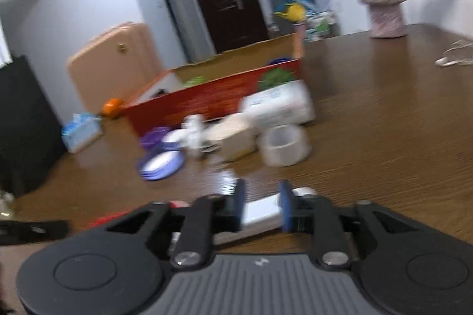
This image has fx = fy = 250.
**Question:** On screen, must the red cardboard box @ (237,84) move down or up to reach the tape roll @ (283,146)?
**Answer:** down

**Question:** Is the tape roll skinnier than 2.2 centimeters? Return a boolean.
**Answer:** false

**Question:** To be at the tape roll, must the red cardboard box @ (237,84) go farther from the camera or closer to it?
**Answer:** closer

